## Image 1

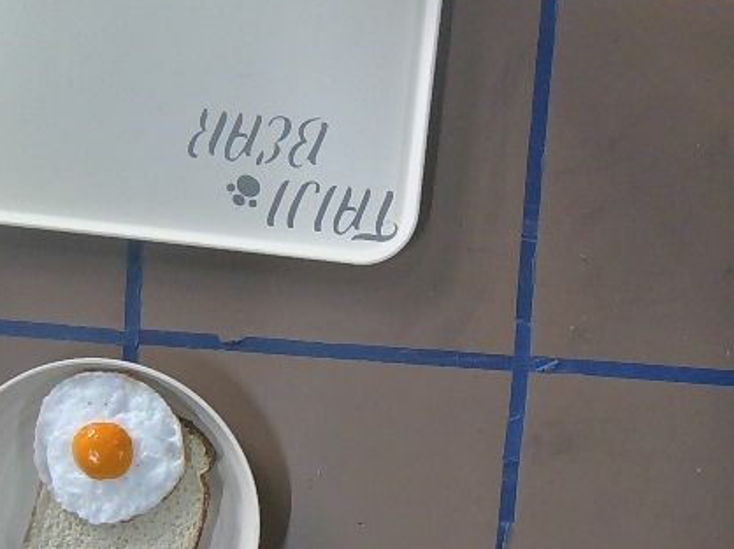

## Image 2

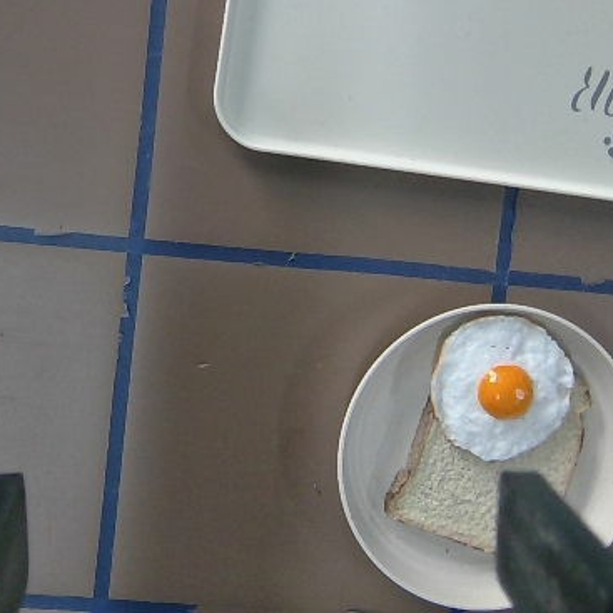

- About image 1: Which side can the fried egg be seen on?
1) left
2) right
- 1
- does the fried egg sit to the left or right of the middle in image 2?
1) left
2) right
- 2
